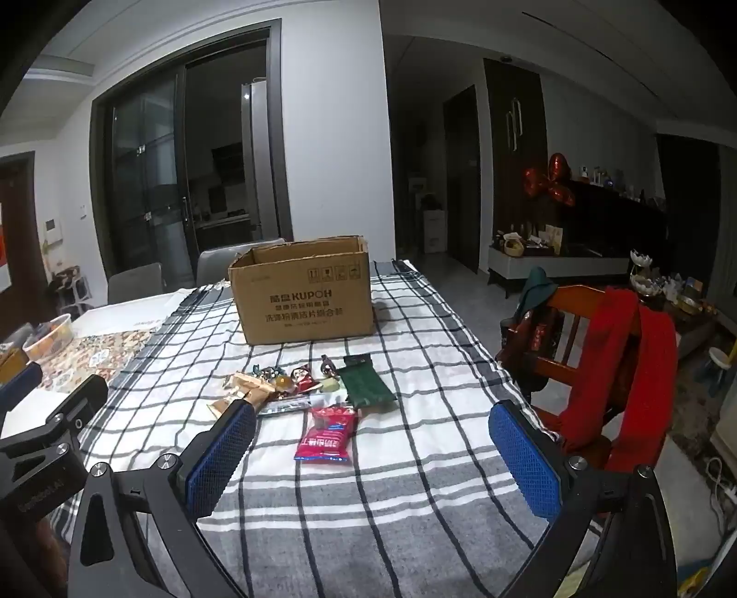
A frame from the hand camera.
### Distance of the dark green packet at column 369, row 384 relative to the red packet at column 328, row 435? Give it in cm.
9.3 cm

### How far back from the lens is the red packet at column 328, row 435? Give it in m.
0.276 m

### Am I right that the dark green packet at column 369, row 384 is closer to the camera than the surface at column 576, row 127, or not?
yes

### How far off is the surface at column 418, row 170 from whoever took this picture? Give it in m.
3.507 m

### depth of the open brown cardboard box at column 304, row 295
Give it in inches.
17.6 in

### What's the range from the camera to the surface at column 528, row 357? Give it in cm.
55.4 cm

